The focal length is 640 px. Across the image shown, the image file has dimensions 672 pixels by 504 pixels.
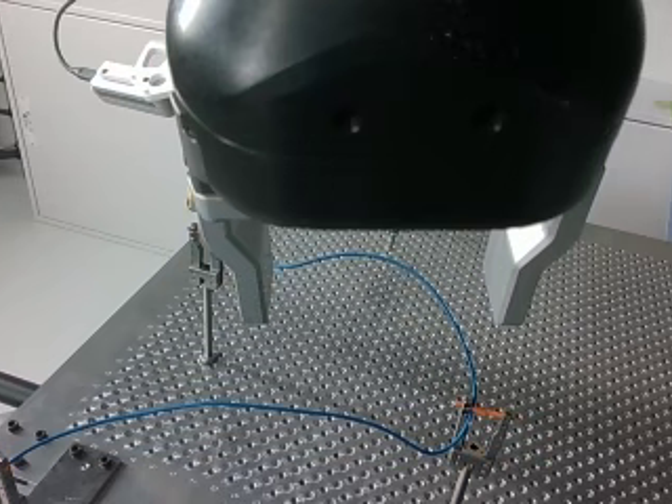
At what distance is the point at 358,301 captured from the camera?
80.2 centimetres

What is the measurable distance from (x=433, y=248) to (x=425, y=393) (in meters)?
0.29

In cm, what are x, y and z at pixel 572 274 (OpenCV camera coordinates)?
(33.2, 3.1, 90.3)

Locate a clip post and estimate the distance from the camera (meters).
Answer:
(208,305), 0.649 meters

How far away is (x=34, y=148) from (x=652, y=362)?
1.81 metres

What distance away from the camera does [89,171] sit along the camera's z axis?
1.93 metres

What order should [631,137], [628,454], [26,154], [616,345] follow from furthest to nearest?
[26,154]
[631,137]
[616,345]
[628,454]

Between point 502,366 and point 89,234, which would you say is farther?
point 89,234

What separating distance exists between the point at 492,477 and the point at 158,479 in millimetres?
306

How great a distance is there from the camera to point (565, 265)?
923mm

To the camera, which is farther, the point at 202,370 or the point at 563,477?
the point at 202,370

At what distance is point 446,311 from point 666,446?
0.911 feet

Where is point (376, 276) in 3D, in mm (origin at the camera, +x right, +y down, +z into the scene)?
(55, 32, 852)

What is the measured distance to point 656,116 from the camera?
4.439 feet

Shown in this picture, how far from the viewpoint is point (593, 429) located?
661 mm

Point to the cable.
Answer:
(458,332)

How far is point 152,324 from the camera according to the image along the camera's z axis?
0.73m

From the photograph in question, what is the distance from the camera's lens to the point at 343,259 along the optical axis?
2.886 feet

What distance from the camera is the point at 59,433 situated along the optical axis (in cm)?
58.8
